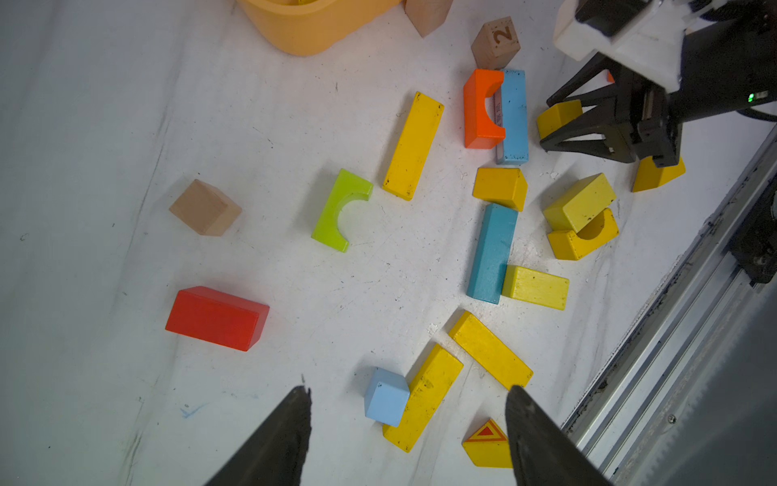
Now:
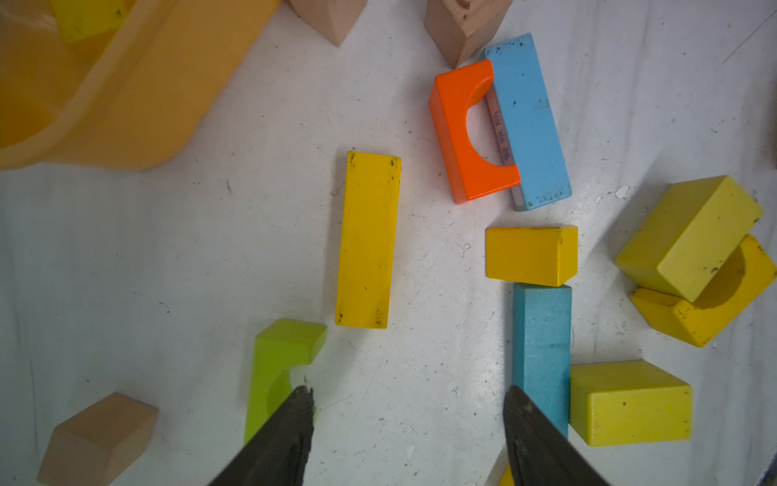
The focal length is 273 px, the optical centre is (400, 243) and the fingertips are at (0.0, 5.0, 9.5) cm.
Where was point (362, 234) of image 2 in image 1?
[413, 139]
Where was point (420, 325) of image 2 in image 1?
[427, 211]
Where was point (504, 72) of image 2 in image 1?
[507, 84]
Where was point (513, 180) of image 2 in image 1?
[502, 135]
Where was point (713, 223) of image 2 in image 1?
[592, 194]
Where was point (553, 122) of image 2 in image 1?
[526, 119]
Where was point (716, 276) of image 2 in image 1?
[590, 222]
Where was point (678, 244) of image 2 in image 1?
[574, 198]
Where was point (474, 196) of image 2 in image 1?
[481, 137]
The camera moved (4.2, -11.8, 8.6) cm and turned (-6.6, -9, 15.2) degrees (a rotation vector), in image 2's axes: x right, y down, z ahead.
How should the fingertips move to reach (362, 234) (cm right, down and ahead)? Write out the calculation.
Same point in image 1: (413, 139)
Lens distortion: small
Without the rotation = (413, 139) rotated by (6.6, 9, -15.2) degrees = (424, 94)
Shift in y = 94 - 234 = -140 px
Pixels from centre = 94 - 243 = -149 px
Depth = (focal length × move down - pixels from centre × move ahead) / shift = (273 × (-11.8) - (-149) × 8.6) / (-140) = (-3221.4 - (-1281.4)) / (-140) = -1940 / (-140) = 13.9 cm
Right of the camera = (x - centre x) × depth / focal length = (362 - 400) × 13.9 / 273 = -1.9 cm
Down from the camera = (y - centre y) × depth / focal length = (234 - 243) × 13.9 / 273 = -0.5 cm
Offset = (right, down, depth) - fingertips = (-1.9, -0.5, 13.9) - (0.0, 5.0, 9.5) = (-1.9, -5.5, 4.4) cm
Between the fingers? no
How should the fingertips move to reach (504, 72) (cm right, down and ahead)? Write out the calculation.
Same point in image 1: (507, 84)
Lens distortion: small, but non-square pixels can throw off triangulation
Estimated depth ≈ 14.6 cm
Right of the camera ≈ 5.5 cm
Down from the camera ≈ -8.6 cm
Offset = (right, down, depth) - fingertips = (5.5, -8.6, 14.6) - (0.0, 5.0, 9.5) = (5.5, -13.6, 5.1) cm
Between the fingers? no
